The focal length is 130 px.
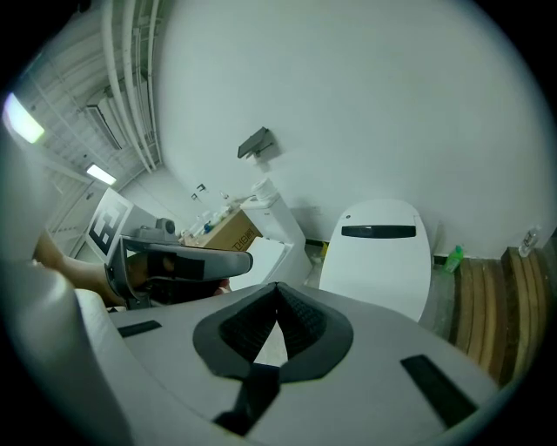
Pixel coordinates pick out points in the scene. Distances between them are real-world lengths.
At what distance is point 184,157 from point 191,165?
0.221 m

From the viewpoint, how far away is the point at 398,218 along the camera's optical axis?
1.402 feet

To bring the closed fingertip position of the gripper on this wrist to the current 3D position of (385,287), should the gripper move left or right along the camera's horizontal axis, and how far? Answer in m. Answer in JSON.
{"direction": "right", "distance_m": 0.360}

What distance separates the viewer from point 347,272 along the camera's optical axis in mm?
459

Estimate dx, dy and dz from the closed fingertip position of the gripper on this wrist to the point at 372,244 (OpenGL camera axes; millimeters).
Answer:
(379, -41, -344)

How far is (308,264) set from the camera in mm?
1026

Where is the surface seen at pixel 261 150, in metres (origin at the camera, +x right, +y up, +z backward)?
(-0.107, 0.450, -0.784)

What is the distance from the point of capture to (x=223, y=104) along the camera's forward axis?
68.5 cm

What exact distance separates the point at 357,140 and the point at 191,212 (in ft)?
13.706

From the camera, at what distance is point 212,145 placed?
1100 mm

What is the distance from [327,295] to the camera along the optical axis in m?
0.083

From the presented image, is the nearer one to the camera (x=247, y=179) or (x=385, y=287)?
(x=385, y=287)

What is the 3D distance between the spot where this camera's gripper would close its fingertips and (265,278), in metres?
0.669

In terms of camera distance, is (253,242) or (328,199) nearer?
(328,199)

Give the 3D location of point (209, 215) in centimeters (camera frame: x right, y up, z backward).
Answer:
(-137.3, 9.8, -245.0)

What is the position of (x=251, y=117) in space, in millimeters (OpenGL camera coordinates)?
(-158, 620, -666)

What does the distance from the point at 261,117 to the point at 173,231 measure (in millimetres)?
768

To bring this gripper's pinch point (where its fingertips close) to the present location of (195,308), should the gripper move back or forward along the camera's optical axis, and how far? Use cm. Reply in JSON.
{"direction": "back", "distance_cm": 4.6}

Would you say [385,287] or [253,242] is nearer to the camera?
[385,287]

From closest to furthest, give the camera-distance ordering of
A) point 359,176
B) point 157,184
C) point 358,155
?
point 358,155 < point 359,176 < point 157,184

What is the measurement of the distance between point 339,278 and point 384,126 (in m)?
0.615

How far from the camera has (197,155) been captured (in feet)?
4.685

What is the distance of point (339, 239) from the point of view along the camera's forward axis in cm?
55.5

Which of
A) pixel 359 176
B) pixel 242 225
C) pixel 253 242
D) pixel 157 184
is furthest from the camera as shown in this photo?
pixel 157 184

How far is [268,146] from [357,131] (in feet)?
1.692

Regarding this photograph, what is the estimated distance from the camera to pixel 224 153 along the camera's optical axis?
107.8cm

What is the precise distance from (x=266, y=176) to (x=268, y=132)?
34.1 cm
